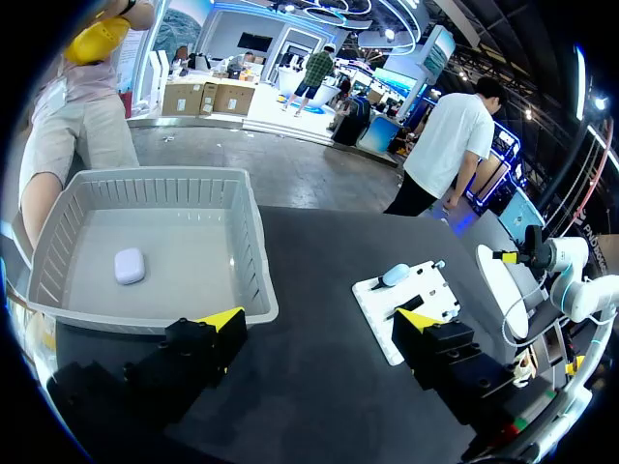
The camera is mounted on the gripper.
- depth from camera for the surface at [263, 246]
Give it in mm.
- approx. 214 mm
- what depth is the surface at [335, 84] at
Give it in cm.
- approx. 368.1 cm
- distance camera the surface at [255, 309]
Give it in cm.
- approx. 20.6 cm
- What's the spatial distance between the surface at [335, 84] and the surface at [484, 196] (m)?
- approx. 4.392 m
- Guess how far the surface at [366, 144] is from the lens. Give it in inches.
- approx. 120.1 in
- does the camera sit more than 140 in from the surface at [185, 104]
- nope
